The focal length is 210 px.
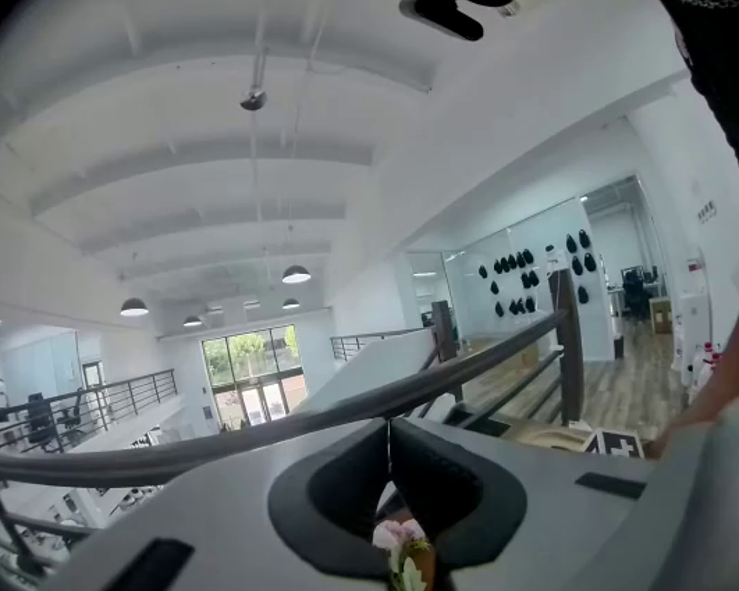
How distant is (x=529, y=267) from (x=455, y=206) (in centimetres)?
195.2

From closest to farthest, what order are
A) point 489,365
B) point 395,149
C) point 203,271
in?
1. point 489,365
2. point 395,149
3. point 203,271

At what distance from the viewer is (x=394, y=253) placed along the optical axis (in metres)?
3.273

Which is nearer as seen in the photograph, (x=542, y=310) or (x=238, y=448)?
(x=238, y=448)

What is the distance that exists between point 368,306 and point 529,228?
3327mm

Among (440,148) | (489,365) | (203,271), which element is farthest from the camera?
(203,271)

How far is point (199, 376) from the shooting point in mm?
5902

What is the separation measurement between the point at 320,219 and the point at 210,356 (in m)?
6.008

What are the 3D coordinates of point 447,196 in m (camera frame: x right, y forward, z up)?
(0.744, 1.901, 0.979)

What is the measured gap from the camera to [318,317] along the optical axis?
22.831 ft

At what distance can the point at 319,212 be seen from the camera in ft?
13.593

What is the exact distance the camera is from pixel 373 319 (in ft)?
14.220

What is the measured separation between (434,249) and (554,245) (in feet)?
6.889

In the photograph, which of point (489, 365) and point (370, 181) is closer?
point (489, 365)

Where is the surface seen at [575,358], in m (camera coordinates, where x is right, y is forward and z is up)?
(1.363, 0.995, -0.386)

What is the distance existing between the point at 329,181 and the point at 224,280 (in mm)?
4450

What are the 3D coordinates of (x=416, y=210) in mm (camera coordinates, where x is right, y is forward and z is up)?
(541, 2361, 1001)

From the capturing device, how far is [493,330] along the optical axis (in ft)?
11.616

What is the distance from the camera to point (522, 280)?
2.962m

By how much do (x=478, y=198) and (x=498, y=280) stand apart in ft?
6.891

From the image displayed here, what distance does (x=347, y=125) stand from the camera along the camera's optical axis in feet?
7.912

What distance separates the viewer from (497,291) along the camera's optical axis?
3415 mm

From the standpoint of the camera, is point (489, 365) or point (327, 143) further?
point (327, 143)
